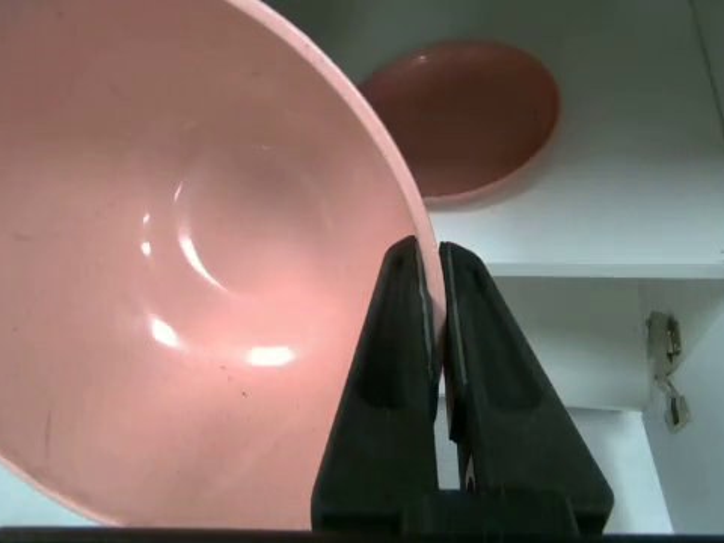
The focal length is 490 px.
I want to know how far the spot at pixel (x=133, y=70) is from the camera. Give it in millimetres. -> around 150 mm
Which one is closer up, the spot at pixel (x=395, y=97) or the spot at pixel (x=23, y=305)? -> the spot at pixel (x=23, y=305)
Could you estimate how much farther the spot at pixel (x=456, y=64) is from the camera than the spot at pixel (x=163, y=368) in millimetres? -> around 213 mm
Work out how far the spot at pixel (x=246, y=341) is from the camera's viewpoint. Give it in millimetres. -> around 188 mm
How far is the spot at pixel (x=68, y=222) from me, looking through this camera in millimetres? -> around 174 mm
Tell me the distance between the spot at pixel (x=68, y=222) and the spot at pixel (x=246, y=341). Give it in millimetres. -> around 74 mm
